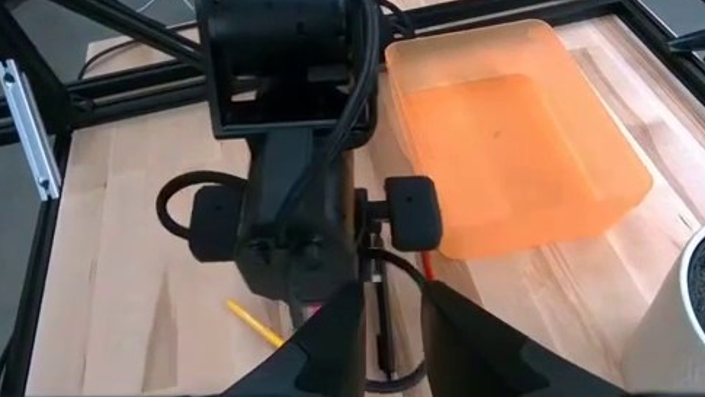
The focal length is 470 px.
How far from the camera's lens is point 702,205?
17.89 inches

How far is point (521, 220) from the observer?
41.1cm

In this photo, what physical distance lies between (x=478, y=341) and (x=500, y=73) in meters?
0.569

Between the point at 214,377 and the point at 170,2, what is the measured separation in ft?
7.939

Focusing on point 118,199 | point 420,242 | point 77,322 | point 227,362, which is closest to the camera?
point 420,242

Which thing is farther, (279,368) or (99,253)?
(99,253)

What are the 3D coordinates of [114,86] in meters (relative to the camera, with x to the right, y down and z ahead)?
(-0.315, -0.148, 0.625)

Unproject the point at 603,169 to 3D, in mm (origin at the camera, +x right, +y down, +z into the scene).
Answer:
(257, -29, 479)

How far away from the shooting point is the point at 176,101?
610mm

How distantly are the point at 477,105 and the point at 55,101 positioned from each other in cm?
50.4

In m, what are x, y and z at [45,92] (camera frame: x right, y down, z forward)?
(-0.359, -0.124, 0.551)

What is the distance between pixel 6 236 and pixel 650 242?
1869 mm

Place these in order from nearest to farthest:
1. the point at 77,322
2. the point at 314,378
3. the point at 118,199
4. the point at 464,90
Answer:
the point at 314,378, the point at 77,322, the point at 118,199, the point at 464,90

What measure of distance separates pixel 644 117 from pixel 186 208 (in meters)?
0.519

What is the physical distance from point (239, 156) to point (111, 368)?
0.258m

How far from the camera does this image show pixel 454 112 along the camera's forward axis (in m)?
0.560

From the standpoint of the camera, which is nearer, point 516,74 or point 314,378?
point 314,378

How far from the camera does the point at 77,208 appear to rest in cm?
52.2

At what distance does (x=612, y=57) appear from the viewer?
1.940 feet

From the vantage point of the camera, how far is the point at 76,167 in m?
0.560

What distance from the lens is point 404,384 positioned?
0.370 metres

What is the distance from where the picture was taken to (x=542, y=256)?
43.7 centimetres

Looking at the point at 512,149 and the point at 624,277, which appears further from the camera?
the point at 512,149
